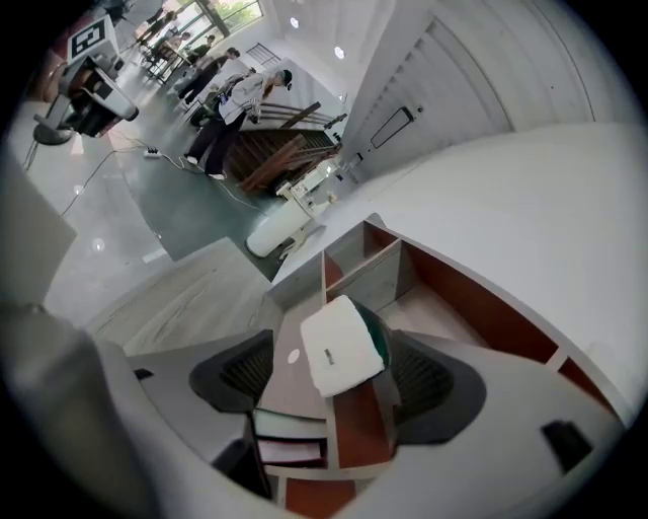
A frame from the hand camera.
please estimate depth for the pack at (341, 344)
around 133 millimeters
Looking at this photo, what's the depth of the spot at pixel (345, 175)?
around 4628 millimeters
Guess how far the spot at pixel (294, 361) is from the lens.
around 410 millimeters
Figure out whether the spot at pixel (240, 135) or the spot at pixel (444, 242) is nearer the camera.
the spot at pixel (444, 242)
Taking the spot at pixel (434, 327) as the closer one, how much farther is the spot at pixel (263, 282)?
around 487 millimeters
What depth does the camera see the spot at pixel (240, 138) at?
around 2576 millimeters
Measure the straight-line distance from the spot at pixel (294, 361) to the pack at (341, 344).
around 380 millimeters
